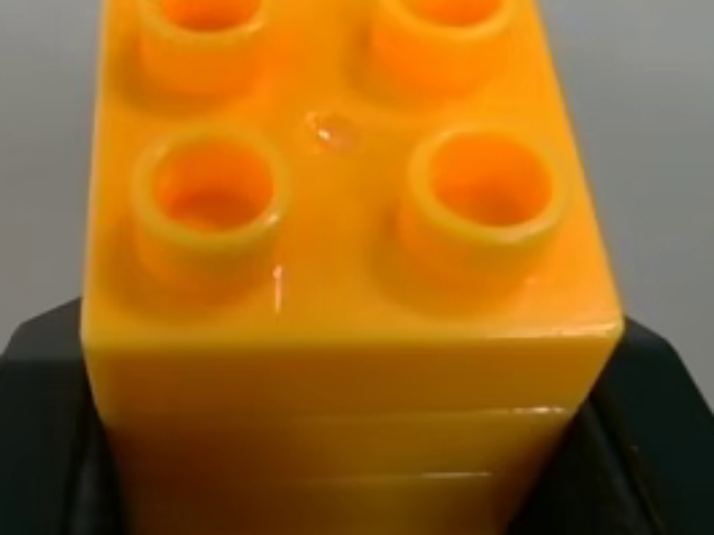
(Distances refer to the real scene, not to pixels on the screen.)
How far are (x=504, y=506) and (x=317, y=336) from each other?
2.5 cm

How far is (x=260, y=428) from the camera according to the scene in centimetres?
7.1

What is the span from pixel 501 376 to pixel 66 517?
2.8 centimetres

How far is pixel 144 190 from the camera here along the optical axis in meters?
0.066

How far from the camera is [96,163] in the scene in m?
0.073

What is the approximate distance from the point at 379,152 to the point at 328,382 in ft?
0.055

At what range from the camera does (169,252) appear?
0.211 feet

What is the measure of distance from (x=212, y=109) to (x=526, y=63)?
24 millimetres

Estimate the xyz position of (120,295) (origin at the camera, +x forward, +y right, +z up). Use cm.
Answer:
(6.6, -1.5, -0.2)

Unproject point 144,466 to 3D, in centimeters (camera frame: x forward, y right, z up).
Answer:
(7.3, -1.5, -1.4)

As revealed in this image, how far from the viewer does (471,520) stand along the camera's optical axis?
0.270ft

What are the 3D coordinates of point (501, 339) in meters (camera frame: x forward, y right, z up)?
(0.067, 0.009, -0.004)

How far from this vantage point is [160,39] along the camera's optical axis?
74mm

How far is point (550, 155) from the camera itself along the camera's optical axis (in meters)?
0.072

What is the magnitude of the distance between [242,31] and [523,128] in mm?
21

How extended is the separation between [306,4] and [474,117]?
1.6 cm

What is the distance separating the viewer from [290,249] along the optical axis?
0.226 feet

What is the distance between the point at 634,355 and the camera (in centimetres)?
7.8
